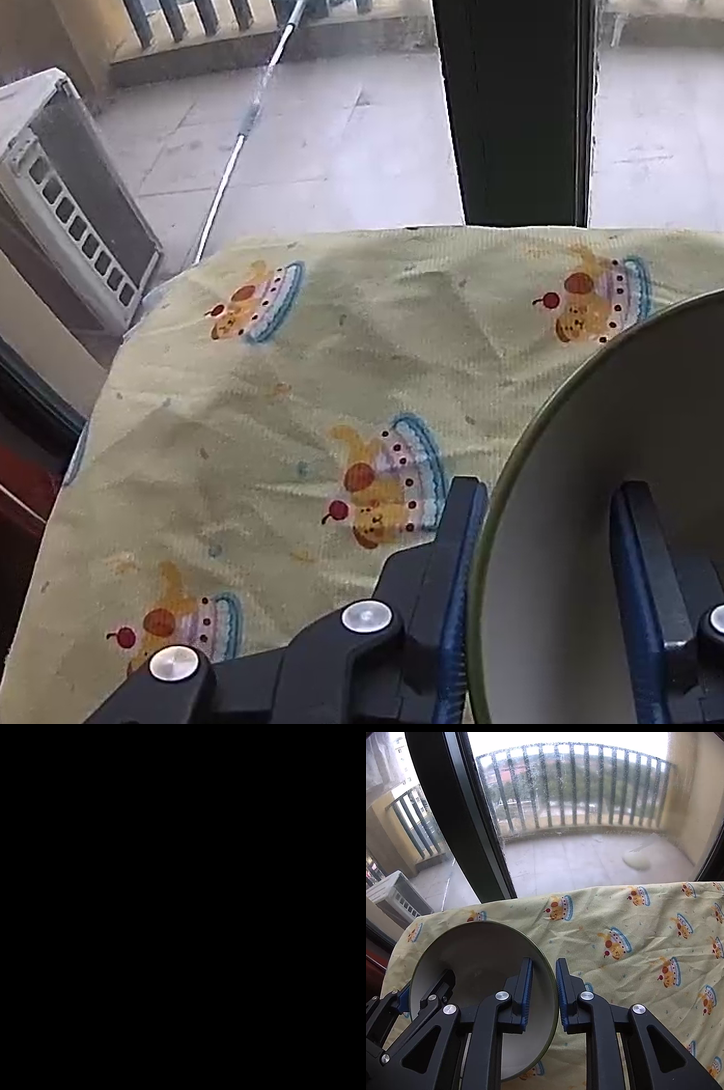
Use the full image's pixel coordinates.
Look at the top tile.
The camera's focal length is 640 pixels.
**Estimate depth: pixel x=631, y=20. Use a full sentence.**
From the lens, pixel x=631, y=20 is about 31.6 centimeters away.

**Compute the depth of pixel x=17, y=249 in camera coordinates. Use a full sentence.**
Looking through the camera, pixel x=17, y=249 is about 106.9 centimeters away.

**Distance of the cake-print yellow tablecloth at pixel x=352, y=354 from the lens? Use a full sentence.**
The range from the camera to the cake-print yellow tablecloth at pixel x=352, y=354 is 20.3 centimeters.

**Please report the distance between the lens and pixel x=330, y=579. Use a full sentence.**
In this image, the depth of pixel x=330, y=579 is roughly 16.7 centimeters.

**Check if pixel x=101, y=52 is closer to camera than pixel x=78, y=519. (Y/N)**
N

